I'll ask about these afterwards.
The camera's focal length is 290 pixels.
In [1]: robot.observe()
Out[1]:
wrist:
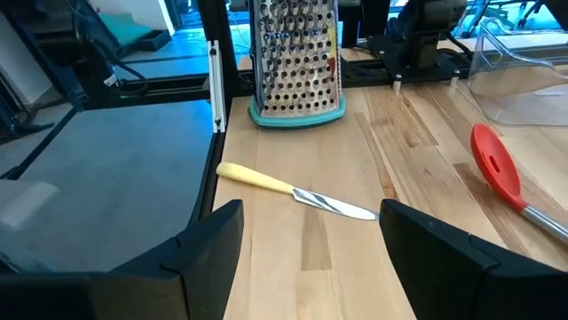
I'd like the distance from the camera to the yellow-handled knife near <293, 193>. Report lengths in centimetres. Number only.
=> 35.8
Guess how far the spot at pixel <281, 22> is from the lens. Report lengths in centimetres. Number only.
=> 36.2
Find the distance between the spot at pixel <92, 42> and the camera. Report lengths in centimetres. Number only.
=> 47.1
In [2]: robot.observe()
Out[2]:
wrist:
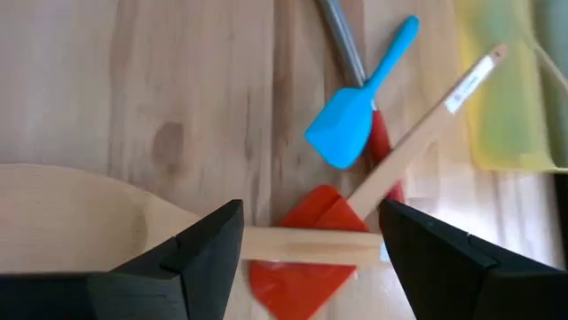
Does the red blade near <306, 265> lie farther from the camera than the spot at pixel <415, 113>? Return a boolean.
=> false
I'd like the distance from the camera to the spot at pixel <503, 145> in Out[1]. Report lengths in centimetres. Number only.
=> 36.7
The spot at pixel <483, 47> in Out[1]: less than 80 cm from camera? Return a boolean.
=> true
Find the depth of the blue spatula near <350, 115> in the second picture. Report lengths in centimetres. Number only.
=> 18.9
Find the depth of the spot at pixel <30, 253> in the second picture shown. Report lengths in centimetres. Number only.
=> 13.5
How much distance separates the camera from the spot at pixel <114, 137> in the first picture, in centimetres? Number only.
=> 195.6
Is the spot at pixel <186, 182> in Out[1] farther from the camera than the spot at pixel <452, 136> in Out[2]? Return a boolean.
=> true
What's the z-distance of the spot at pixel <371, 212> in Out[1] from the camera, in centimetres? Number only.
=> 33.4
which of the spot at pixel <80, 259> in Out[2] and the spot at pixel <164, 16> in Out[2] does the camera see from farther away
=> spot at pixel <164, 16> in Out[2]
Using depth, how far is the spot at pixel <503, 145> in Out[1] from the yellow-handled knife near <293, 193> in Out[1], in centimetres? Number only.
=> 27.8
